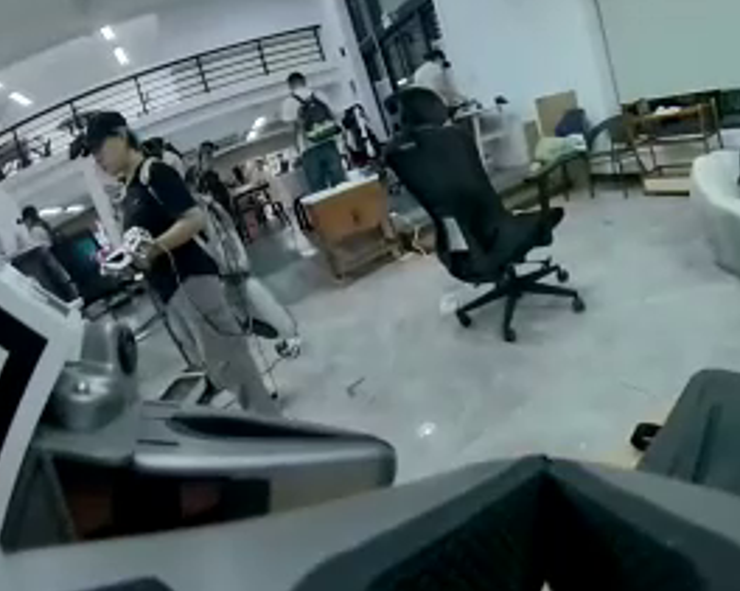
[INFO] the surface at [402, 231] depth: 12.5 feet
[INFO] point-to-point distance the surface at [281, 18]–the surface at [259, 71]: 2.3 feet
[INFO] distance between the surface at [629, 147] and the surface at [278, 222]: 12.7 feet
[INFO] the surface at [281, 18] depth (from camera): 16.0 feet
